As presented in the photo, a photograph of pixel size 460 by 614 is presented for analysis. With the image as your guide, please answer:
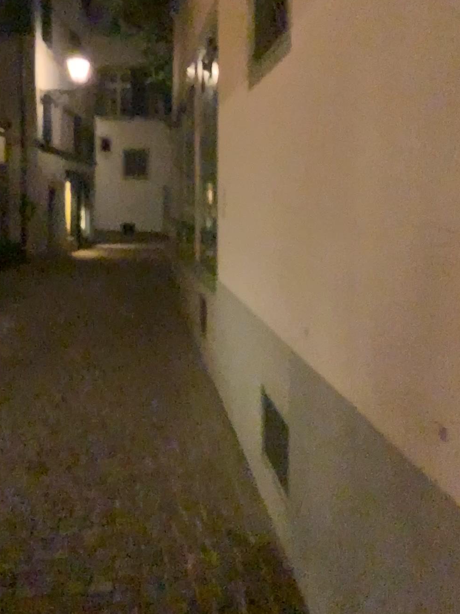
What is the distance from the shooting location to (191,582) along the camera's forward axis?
301 centimetres

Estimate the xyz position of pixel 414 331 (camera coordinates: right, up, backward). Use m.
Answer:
(0.41, -0.05, -1.72)

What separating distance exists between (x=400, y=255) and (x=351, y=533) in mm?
878

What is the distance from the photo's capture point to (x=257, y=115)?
3.94 meters

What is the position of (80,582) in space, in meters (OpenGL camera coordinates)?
(-0.59, -1.07, -3.01)

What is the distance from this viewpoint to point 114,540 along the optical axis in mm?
3373

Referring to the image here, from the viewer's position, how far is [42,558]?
10.5 feet

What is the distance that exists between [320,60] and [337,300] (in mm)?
823

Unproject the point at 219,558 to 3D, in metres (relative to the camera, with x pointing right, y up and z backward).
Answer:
(-0.04, -1.03, -3.20)

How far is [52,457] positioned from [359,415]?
9.00ft

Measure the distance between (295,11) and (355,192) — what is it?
3.39 ft

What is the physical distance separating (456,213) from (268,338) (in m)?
2.10

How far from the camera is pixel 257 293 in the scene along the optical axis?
3.81m

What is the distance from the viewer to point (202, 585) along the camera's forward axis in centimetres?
298

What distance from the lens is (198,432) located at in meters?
4.89

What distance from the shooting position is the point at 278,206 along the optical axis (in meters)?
3.23

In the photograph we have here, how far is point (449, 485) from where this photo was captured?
1.53 meters
